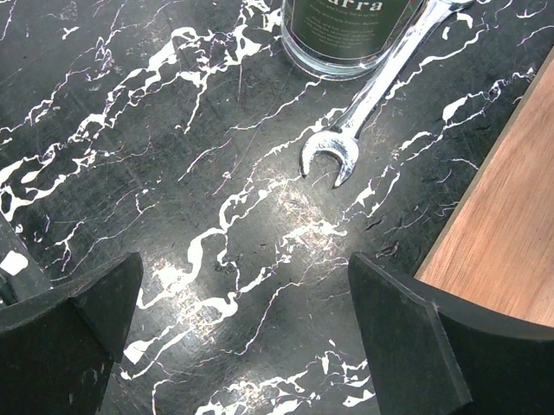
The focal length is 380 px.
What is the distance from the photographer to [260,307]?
28.6 centimetres

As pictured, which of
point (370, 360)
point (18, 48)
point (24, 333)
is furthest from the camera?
point (18, 48)

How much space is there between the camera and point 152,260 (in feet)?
0.939

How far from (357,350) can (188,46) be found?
0.278m

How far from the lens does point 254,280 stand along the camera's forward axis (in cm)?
28.8

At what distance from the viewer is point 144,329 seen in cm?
28.0

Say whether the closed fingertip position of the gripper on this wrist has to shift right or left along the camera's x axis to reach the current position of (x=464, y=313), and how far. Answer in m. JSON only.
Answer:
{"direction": "right", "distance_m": 0.055}

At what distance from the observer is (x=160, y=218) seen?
29.0 centimetres

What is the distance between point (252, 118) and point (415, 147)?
13.2 cm

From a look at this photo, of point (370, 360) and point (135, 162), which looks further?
point (135, 162)

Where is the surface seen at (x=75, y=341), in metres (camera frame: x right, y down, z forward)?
(-0.050, 0.033, 0.089)

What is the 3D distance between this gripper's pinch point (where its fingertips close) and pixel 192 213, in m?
0.154

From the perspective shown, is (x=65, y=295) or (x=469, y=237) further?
(x=469, y=237)

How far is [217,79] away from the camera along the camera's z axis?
30.5cm

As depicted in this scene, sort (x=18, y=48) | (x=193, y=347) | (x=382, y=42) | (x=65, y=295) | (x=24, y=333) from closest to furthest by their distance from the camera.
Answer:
(x=24, y=333) → (x=65, y=295) → (x=382, y=42) → (x=193, y=347) → (x=18, y=48)

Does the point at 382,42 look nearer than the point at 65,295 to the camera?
No

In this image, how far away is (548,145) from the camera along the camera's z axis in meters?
0.296

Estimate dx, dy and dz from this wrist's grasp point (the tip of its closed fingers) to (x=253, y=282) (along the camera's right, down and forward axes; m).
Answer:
(-0.006, 0.037, 0.140)

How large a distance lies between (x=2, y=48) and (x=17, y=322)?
1.081 feet

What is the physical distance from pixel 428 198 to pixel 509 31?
0.156m

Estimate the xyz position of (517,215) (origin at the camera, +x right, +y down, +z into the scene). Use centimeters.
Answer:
(17.7, 0.6, 29.0)

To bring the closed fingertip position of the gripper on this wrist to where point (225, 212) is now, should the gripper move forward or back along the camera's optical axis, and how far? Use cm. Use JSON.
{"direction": "forward", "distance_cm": 14.5}

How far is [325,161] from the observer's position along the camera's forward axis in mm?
301

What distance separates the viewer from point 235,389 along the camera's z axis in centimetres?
27.9

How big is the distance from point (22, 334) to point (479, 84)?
34.7cm

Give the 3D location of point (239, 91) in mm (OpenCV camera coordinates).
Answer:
(-31, -95, 304)

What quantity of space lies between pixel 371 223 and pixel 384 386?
0.633ft
